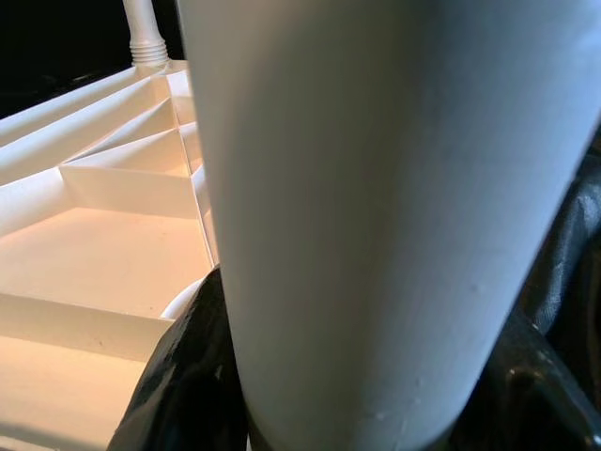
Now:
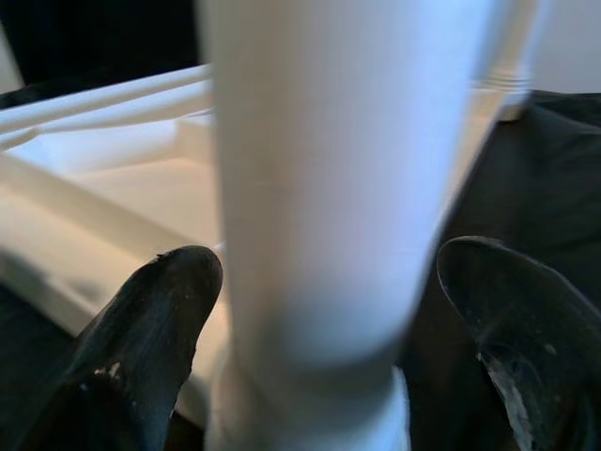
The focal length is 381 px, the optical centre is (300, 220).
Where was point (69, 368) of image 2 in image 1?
on the gripper
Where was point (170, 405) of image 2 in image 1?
on the gripper
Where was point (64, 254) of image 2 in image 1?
out of view
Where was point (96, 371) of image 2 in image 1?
on the gripper
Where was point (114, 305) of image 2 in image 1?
on the gripper
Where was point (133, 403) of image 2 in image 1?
on the gripper
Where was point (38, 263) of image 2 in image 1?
out of view
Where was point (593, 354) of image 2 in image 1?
on the gripper
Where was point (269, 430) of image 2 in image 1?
out of view
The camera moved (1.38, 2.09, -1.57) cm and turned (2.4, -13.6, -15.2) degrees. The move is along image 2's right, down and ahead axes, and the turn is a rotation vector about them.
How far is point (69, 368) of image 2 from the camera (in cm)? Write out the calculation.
Match in image 1: it moves with the camera, so can't triangulate
Depth by eye ≈ 5.6 cm
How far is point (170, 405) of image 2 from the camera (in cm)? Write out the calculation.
Match in image 1: it moves with the camera, so can't triangulate
Depth by eye ≈ 7.1 cm
